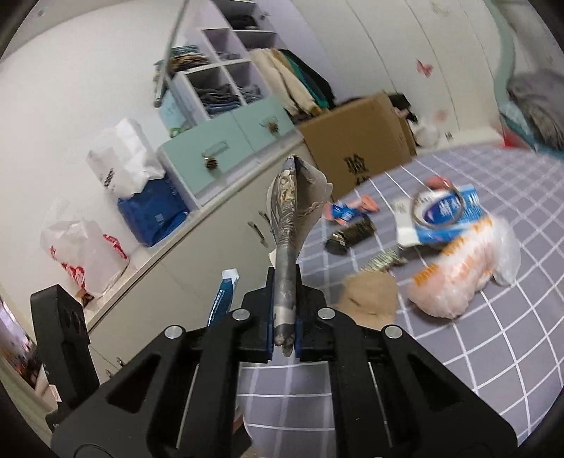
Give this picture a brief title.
Cluttered checked fabric beside pale cabinets

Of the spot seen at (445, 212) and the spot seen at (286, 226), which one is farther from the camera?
I'd go with the spot seen at (445, 212).

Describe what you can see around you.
The view is tilted, showing a room with a surface covered in grey checked fabric and a jumble of small items and packages on it. Pale cabinets with mint-green drawers and shelves of folded clothes stand behind it, next to a brown cardboard box. Plastic bags and a blue container sit on the counter to the left.

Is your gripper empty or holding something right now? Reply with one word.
Holding

